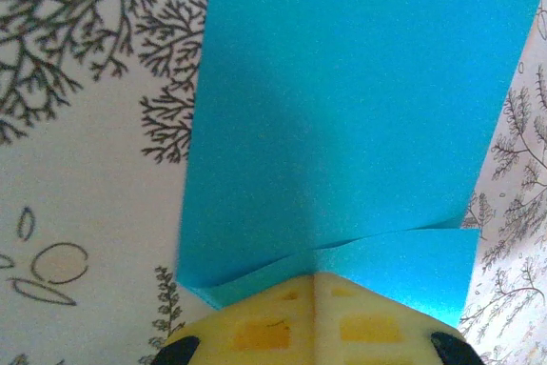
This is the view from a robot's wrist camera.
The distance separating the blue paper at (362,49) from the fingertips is 0.060 m.
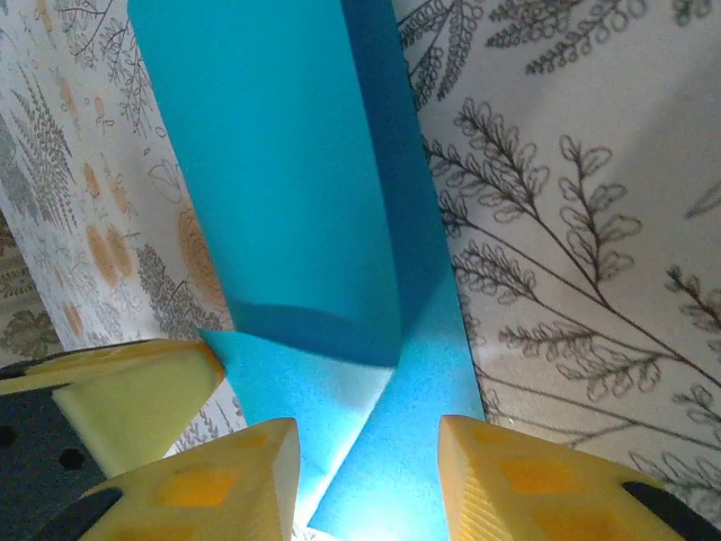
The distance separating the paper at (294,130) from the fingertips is 0.070 m.
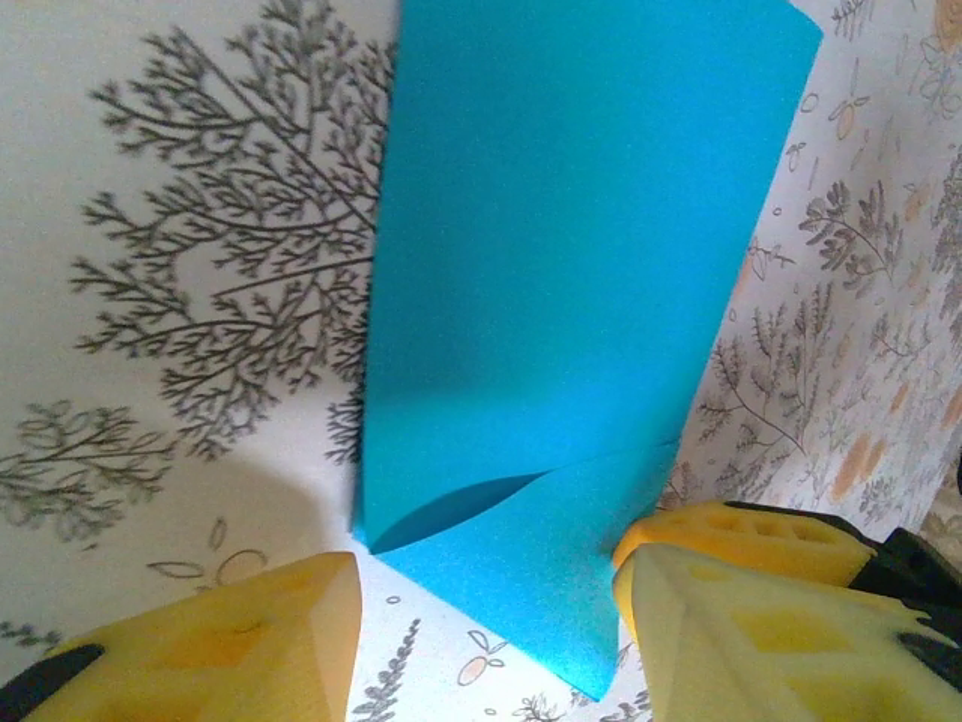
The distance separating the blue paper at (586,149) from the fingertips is 0.074 m.
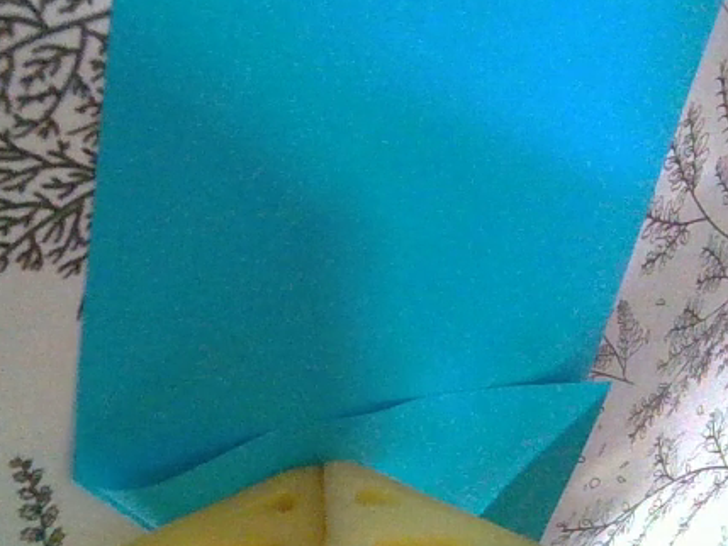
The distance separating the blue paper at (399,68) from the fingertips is 0.059 m.
